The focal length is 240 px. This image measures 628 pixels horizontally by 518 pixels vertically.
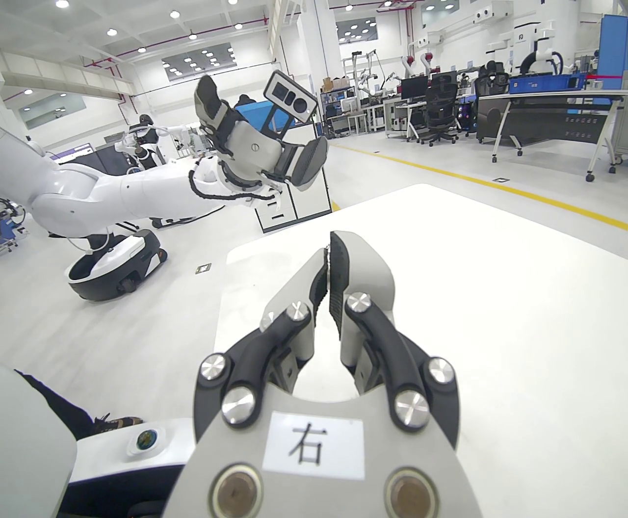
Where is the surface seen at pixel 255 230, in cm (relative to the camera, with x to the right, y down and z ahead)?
(-74.5, -20.2, 276.7)

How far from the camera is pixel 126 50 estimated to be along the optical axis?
5.052 m

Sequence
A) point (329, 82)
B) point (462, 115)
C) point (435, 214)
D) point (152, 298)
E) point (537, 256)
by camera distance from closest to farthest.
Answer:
point (537, 256) → point (435, 214) → point (152, 298) → point (462, 115) → point (329, 82)

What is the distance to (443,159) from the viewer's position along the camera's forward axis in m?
3.292

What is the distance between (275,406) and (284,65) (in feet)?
25.225

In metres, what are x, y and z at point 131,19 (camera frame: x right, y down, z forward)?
(-3.706, -4.463, 4.030)

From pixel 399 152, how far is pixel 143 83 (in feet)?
21.816

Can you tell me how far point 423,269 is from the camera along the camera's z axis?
38.1 centimetres

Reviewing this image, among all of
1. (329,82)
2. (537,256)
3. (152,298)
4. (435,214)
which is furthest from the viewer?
(329,82)

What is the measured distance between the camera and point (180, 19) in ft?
15.219

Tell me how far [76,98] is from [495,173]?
26.963 feet

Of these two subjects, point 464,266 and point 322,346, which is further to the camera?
point 464,266

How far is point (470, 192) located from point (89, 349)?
140.10 inches

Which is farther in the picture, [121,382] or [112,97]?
[112,97]

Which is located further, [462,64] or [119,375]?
[462,64]

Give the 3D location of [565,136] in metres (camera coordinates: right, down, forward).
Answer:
(2.453, -1.104, 2.178)

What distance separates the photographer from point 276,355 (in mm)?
76

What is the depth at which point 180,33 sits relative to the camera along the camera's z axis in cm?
525.1

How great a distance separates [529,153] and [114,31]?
757.3 cm

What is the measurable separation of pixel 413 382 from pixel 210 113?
26.9 cm

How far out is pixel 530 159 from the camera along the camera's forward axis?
8.426 ft

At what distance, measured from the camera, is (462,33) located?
5.063 meters

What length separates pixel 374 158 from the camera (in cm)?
412.4
